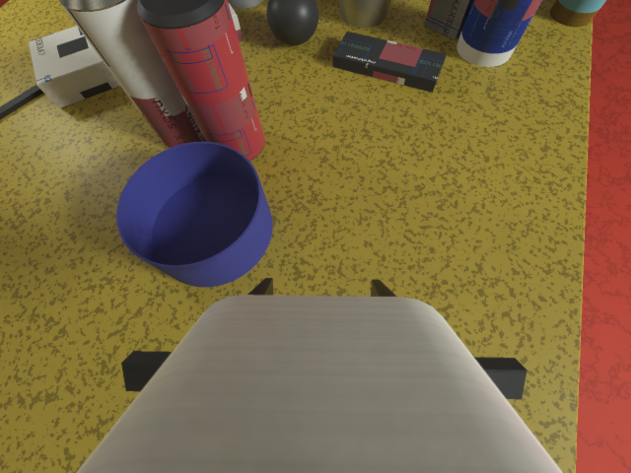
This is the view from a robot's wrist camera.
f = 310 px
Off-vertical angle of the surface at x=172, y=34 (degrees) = 0
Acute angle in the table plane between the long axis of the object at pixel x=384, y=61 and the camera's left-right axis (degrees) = 23
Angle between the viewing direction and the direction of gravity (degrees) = 24
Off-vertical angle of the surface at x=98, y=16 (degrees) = 0
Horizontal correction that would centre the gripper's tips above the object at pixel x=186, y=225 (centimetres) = 12.7
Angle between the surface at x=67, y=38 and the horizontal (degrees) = 0
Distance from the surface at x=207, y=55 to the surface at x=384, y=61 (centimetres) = 20.2
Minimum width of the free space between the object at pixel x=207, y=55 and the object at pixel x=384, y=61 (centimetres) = 11.4
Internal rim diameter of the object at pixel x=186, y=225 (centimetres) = 10.0
